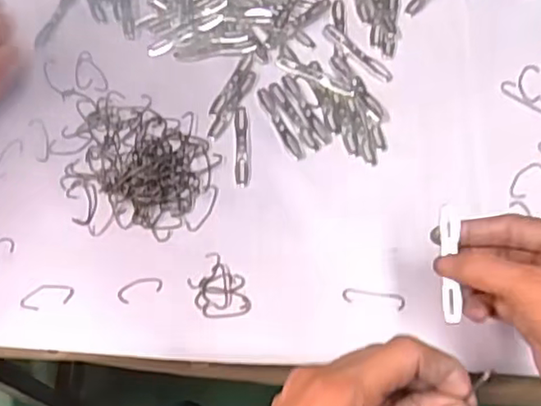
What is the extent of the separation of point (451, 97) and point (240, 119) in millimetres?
171

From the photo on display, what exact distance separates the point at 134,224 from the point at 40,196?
0.253ft

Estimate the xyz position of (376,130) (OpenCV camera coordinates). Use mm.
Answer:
(81, -55, 512)

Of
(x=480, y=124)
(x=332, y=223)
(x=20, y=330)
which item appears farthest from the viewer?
(x=480, y=124)

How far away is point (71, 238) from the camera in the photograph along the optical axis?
17.76 inches

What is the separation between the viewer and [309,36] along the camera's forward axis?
54.4 centimetres

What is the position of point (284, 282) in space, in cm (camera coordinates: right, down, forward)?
(1.0, 5.8, 45.1)

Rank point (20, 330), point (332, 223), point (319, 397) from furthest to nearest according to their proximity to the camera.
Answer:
1. point (332, 223)
2. point (20, 330)
3. point (319, 397)

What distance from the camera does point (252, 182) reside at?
1.593ft

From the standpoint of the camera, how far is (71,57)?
52.3 cm

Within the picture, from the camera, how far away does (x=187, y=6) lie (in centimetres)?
54.2

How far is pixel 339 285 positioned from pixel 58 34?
0.319m

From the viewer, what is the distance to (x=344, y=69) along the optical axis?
1.749ft

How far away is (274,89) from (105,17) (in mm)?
163

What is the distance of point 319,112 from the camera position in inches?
20.26

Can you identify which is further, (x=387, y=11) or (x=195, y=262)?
(x=387, y=11)

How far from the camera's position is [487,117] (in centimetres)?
52.9

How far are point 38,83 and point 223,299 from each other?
24.2 cm

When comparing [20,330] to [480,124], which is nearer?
[20,330]

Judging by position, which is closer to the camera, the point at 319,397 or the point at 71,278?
the point at 319,397

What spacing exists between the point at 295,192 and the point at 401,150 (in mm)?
90

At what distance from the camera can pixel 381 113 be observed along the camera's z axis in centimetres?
51.5

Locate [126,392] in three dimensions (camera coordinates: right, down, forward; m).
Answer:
(-0.262, 0.346, 1.080)
